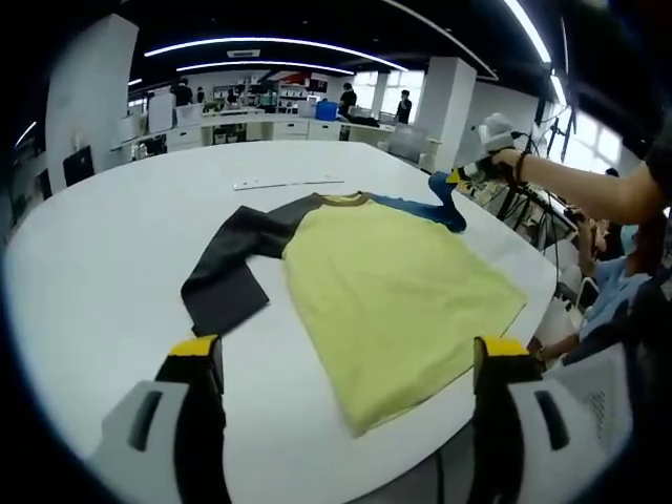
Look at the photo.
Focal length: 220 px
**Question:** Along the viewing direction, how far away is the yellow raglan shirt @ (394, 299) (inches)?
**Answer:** 11 inches

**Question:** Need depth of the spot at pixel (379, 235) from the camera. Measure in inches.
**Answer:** 15 inches

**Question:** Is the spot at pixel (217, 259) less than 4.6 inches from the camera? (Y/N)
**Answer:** N

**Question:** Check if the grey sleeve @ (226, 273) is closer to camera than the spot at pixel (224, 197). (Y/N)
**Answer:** Y

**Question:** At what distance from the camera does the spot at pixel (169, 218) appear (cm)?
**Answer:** 33 centimeters

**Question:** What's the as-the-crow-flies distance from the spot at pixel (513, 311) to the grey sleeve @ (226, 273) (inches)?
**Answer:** 17 inches

